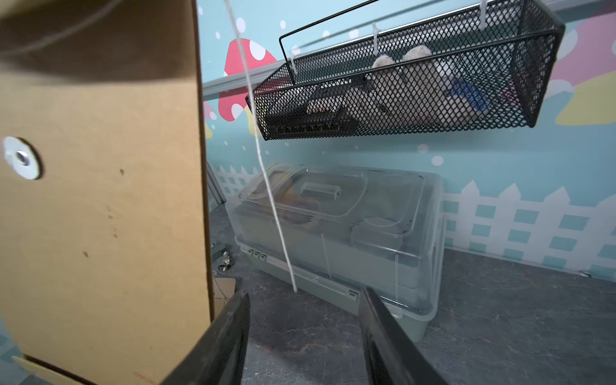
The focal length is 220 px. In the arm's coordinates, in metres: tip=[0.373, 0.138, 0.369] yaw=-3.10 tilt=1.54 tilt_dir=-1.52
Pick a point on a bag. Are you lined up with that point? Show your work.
Bag: at (100, 217)
Where the gripper would land, going straight down: below the picture
Gap right in the picture: about -0.121 m
Gap up in the picture: about 0.048 m
Picture right, in the arm's axes = (cos(yaw), sin(yaw)) = (cos(-3.10), sin(-3.10)) = (-0.999, -0.042)
Picture up, in the arm's axes = (-sin(yaw), cos(yaw)) = (0.042, -0.999)
Move = gap right * picture right + gap up * picture up = -0.121 * (-0.999, -0.042) + 0.048 * (0.042, -0.999) = (0.123, -0.043) m
Goal = tip + move = (0.373, 0.138) + (0.123, -0.043) = (0.496, 0.095) m
Distance to move = sqrt(0.123^2 + (-0.043)^2) = 0.130 m
Lined up (within 0.02 m)? 0.130 >= 0.02, so no
